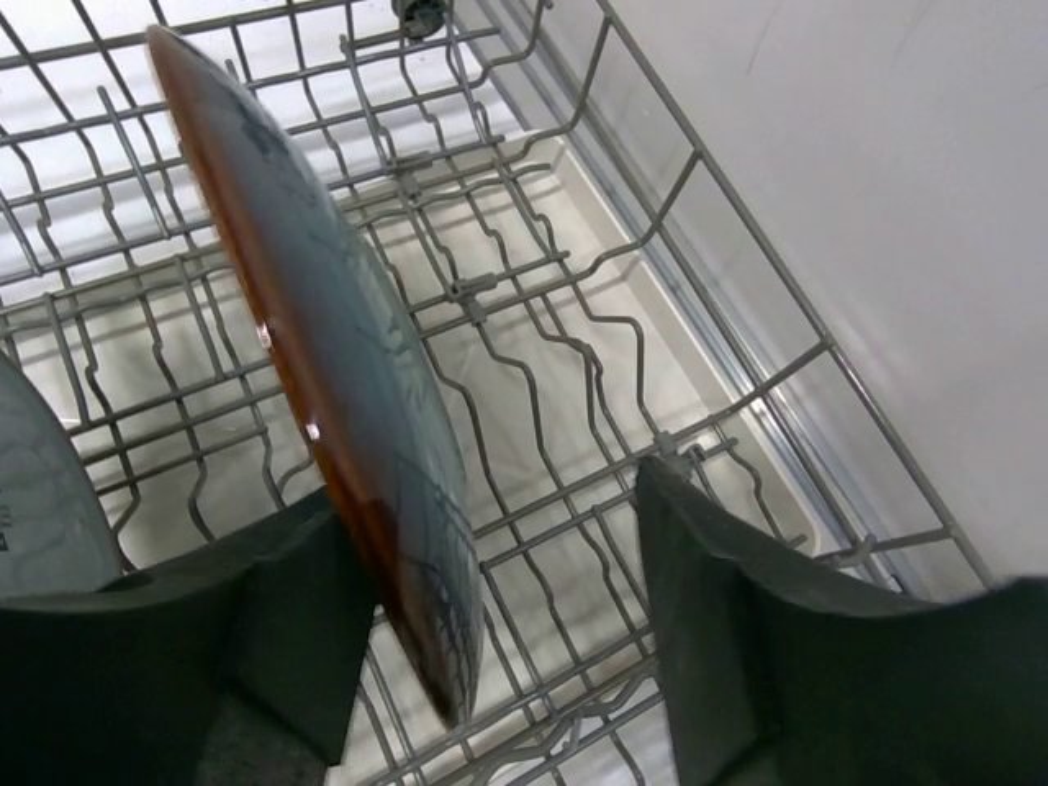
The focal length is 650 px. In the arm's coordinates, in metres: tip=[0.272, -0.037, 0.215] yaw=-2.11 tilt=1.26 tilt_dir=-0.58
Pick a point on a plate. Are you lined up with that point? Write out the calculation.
Plate: at (333, 323)
Going straight down, the gripper lands at: (484, 557)
Offset right in the picture ≈ -0.033 m
Offset up in the picture ≈ 0.008 m
Picture right, in the arm's axes = (cos(yaw), sin(yaw)) = (cos(-2.11), sin(-2.11)) = (-0.513, -0.858)
Picture up, in the arm's axes = (-sin(yaw), cos(yaw)) = (0.858, -0.513)
Move = offset right × picture right + offset up × picture up = -0.033 × (-0.513, -0.858) + 0.008 × (0.858, -0.513) = (0.024, 0.024) m
Goal = tip + move = (0.272, -0.037) + (0.024, 0.024) = (0.296, -0.013) m
Distance to move = √(0.024² + 0.024²) = 0.034 m
Lined up (within 0.02 m)? 0.034 ≥ 0.02, so no
